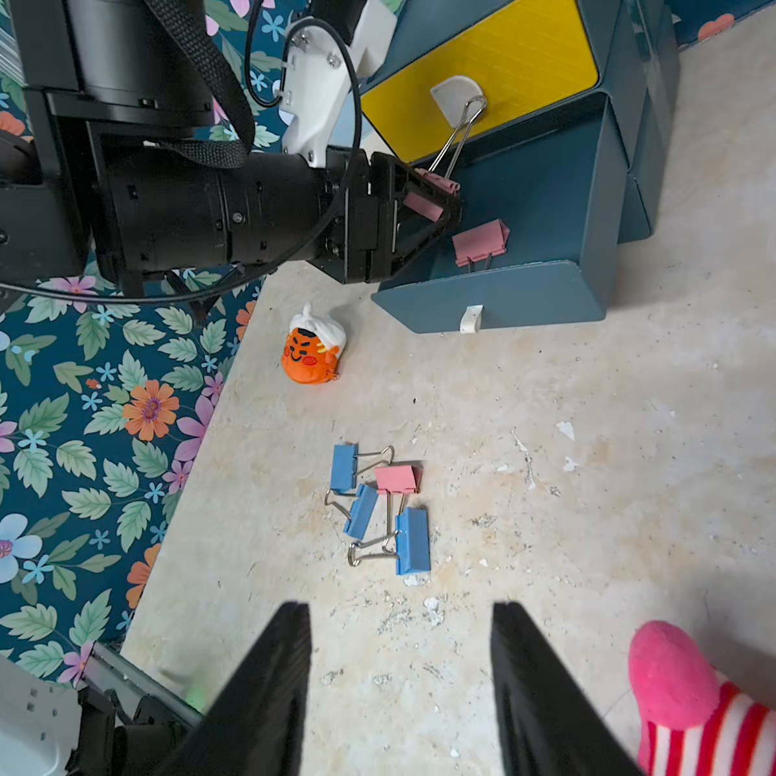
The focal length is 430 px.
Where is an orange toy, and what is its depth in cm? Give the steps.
Location: (315, 337)
Opposite edges: (287, 338), (341, 353)
Size in pixels = √((341 − 287)² + (353 − 338)²) = 56 px
Real size ≈ 7.7 cm
Distance = focal length × real size ÷ size in pixels = 430 × 7.7 ÷ 56 = 59.1 cm
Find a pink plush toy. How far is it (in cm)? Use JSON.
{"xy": [707, 731], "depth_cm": 19.4}
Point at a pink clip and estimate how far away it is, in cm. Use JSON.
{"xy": [478, 244], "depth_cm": 36.7}
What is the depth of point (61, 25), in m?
0.150
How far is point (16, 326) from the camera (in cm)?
67.8
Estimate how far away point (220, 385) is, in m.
0.928
